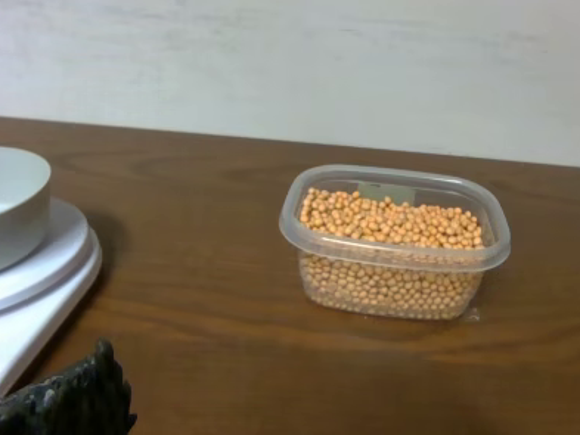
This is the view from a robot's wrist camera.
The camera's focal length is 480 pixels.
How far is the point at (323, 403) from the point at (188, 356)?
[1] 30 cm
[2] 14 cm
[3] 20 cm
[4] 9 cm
4
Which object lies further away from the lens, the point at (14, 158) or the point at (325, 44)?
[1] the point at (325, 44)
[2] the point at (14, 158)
1
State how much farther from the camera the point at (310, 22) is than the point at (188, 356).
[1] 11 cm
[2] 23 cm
2
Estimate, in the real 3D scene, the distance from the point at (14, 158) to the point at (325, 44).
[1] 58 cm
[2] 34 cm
2
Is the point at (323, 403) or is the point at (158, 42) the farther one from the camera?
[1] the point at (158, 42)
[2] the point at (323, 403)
1
